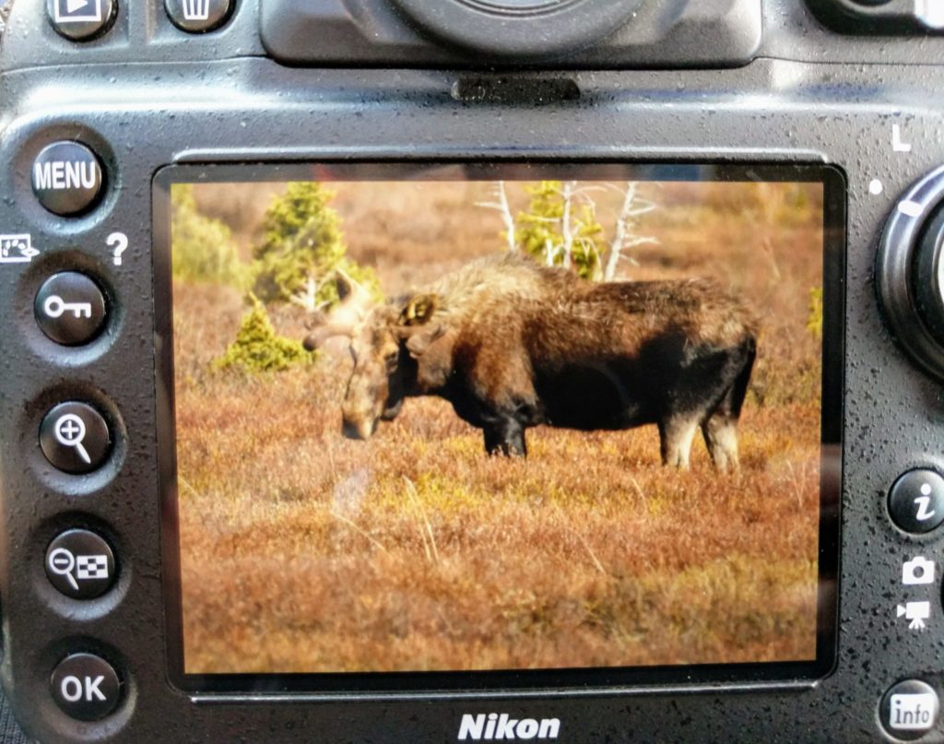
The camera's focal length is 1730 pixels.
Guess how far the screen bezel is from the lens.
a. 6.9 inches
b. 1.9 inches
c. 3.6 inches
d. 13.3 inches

a. 6.9 inches

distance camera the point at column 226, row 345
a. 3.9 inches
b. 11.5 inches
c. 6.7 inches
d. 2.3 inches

c. 6.7 inches

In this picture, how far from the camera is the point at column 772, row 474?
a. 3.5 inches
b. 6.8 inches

b. 6.8 inches

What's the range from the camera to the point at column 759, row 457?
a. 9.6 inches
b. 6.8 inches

b. 6.8 inches

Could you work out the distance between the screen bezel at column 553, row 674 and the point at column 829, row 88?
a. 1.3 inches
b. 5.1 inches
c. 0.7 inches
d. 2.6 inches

d. 2.6 inches

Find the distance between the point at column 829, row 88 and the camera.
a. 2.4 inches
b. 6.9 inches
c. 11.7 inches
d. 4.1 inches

b. 6.9 inches

